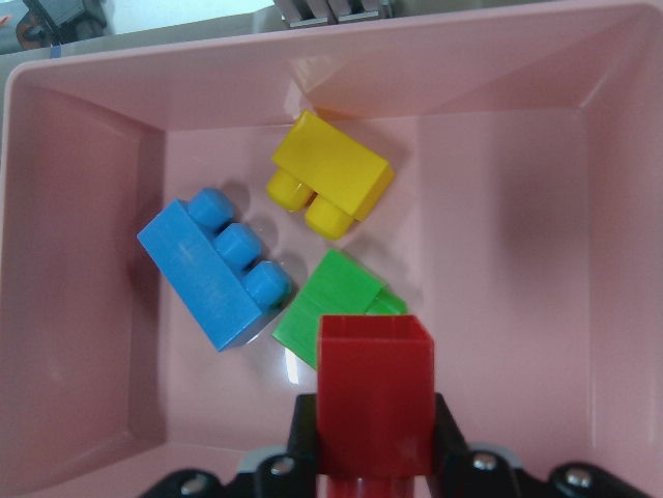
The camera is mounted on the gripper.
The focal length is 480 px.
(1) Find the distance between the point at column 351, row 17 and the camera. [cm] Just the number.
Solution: 28.9
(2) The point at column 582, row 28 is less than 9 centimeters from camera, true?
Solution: Nope.
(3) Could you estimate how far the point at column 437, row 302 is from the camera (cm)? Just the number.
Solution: 29.1
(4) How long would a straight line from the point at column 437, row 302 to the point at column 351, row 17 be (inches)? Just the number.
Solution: 7.0
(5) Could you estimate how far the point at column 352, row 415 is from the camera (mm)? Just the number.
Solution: 131
